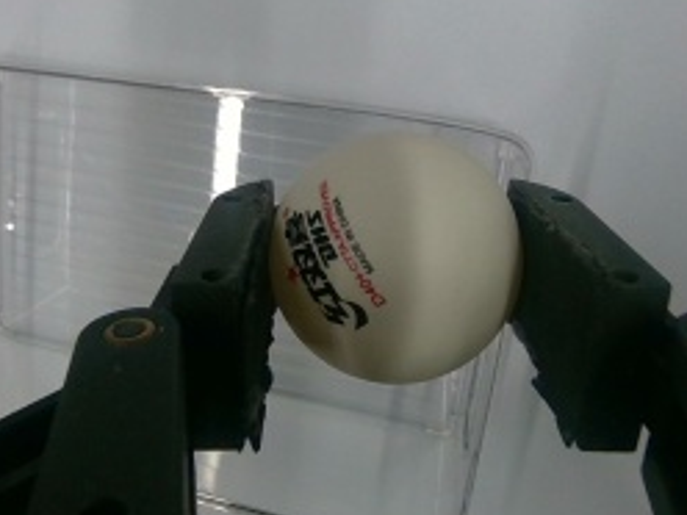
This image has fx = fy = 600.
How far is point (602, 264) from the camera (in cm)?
6.9
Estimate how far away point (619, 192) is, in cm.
26.2
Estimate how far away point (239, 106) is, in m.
0.28
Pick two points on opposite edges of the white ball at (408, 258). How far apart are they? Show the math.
Physical size ≈ 3.5 cm
Edges: (270, 258), (519, 258)
Size in the image = 519 − 270 = 249 px
